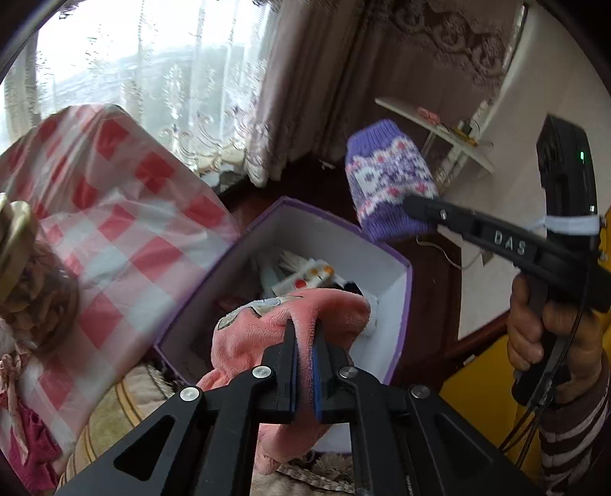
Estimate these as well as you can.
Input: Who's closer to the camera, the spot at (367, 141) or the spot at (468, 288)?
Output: The spot at (367, 141)
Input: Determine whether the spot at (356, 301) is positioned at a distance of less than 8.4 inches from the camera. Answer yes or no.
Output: Yes
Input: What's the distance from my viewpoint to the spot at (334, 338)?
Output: Around 4.9 inches
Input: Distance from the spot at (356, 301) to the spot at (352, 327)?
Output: Around 0.6 inches
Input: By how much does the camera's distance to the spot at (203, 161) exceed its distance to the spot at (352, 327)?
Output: Around 35.7 inches
